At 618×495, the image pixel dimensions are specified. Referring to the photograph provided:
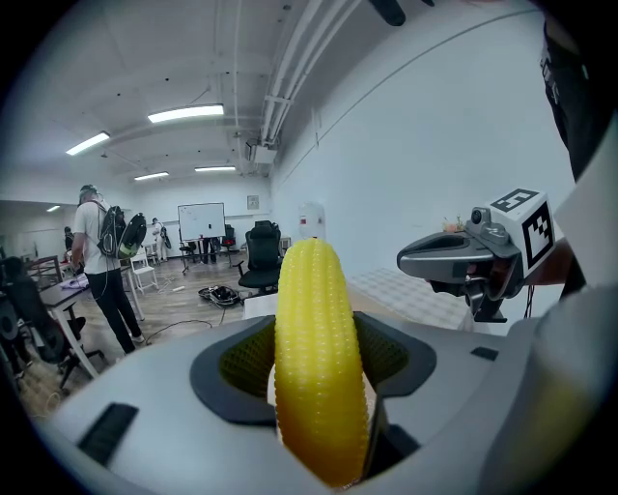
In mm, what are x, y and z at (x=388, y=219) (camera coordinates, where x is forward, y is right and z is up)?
(925, 541, 175)

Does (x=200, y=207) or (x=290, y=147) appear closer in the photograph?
(x=290, y=147)

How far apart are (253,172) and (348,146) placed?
498.4 centimetres

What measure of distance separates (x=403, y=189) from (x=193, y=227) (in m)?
4.32

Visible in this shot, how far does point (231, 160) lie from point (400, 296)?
5.55m

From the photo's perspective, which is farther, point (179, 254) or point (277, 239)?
point (179, 254)

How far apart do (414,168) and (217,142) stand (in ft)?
14.87

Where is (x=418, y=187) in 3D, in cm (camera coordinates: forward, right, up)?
(69.1, 62.3, 33.5)

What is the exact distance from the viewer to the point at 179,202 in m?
4.03

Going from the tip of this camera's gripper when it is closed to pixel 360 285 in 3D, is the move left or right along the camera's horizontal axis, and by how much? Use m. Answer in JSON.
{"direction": "right", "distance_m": 0.261}

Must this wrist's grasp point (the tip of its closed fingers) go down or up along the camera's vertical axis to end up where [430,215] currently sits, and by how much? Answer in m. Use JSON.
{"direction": "up", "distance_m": 0.218}

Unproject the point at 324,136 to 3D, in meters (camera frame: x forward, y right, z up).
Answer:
(1.517, 0.179, 1.311)

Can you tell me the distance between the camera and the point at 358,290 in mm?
689

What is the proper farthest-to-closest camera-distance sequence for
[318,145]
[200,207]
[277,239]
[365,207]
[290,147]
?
[200,207]
[290,147]
[277,239]
[318,145]
[365,207]

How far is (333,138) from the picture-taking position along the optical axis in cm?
137.2

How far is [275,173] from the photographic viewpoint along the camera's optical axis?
4.18 metres

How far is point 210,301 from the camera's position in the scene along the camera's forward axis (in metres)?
1.96

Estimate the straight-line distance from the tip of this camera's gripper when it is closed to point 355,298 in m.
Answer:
0.57

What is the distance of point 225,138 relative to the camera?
2.98 meters

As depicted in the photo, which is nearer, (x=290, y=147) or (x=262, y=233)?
(x=262, y=233)

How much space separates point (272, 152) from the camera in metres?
3.20

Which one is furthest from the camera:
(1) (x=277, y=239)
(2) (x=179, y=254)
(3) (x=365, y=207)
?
(2) (x=179, y=254)

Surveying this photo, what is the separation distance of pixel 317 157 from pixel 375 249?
144.8 cm

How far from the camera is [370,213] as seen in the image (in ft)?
3.55

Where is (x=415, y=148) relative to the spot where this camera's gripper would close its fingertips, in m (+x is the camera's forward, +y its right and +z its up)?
(0.538, 0.610, 0.621)

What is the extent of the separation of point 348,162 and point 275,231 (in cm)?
134.6

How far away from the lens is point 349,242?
136.6 centimetres
